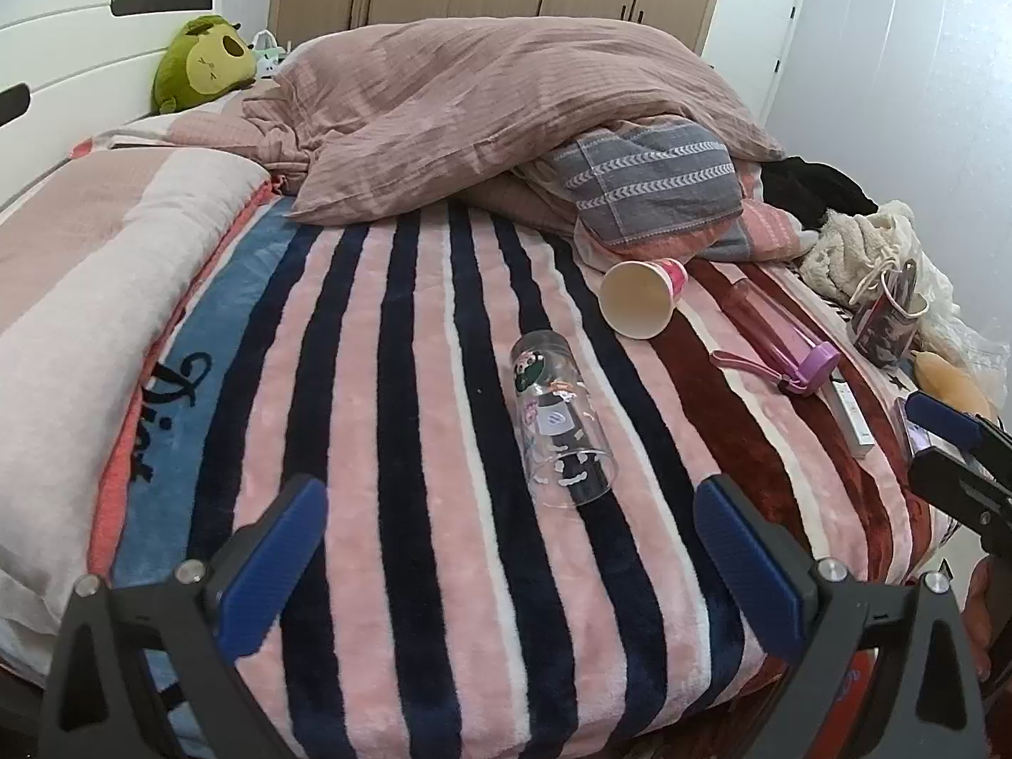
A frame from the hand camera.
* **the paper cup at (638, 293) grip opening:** 8cm.
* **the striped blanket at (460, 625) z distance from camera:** 22cm.
